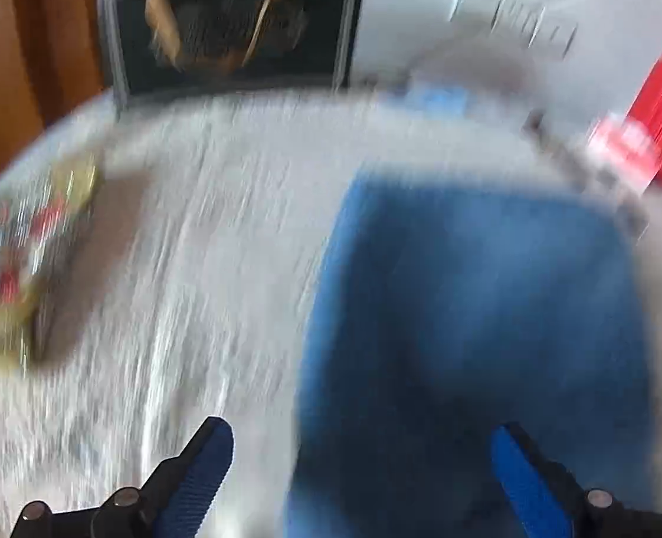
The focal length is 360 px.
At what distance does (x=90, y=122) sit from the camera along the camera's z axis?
1.158ft

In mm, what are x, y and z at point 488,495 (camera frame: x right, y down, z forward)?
(67, 95, 121)

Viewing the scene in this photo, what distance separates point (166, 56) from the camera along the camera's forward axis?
30.9 centimetres

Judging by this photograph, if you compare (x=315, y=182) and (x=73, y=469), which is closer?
(x=73, y=469)

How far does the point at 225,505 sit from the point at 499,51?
0.780m

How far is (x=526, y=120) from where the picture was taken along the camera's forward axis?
16.70 inches

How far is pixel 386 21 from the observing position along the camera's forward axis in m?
0.537

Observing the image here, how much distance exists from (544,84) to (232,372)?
2.602 ft

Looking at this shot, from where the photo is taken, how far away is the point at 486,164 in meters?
0.330

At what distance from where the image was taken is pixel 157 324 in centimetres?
19.3

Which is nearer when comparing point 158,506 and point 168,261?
point 158,506

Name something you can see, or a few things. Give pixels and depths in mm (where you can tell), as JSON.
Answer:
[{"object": "red-and-white box", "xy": [625, 143], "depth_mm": 374}, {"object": "dark gift bag", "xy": [235, 25], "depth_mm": 303}, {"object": "white lace tablecloth", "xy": [153, 278]}]

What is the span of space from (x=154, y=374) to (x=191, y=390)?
0.94 inches

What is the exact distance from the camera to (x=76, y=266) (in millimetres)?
216

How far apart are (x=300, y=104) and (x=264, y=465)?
353 millimetres

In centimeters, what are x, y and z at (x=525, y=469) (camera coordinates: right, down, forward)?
(5.2, 5.2, 7.6)

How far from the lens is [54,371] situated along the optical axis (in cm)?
16.6

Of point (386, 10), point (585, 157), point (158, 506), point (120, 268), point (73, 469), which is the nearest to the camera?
point (158, 506)
